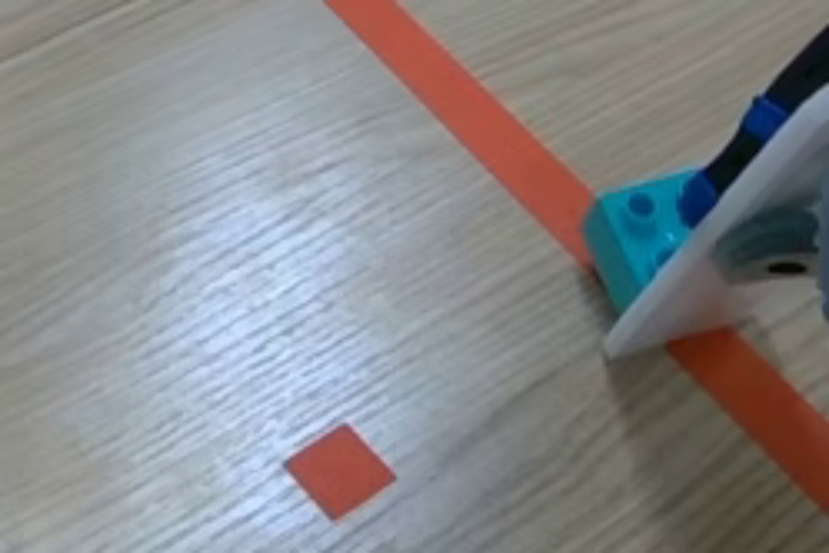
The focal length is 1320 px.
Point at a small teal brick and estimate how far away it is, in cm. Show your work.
Location: (630, 224)
Endpoints: (597, 268), (691, 174)
Span in the image = sqrt((691 - 597)^2 + (268 - 174)^2) = 133 px
Physical span: about 3.5 cm
Depth = focal length * physical span / span in the image = 1320 * 3.5 / 133 = 34.7 cm
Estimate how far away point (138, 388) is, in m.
0.335
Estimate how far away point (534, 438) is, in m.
0.324
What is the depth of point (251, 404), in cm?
33.2
